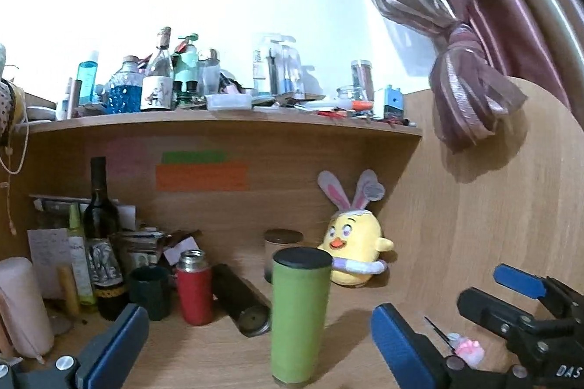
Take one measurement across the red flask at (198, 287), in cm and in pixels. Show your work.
True size: about 5.8 cm
Endpoints: (177, 288), (211, 287)
Size in the image = sqrt((211 - 177)^2 + (288 - 287)^2) = 34 px
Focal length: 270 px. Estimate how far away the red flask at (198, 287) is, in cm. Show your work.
Depth = focal length * true size / size in the image = 270 * 5.8 / 34 = 46.1 cm
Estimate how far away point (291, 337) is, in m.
0.284
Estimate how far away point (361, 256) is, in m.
0.550
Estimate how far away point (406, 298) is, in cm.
52.4
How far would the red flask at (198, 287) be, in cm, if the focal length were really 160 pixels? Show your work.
Depth = focal length * true size / size in the image = 160 * 5.8 / 34 = 27.3 cm
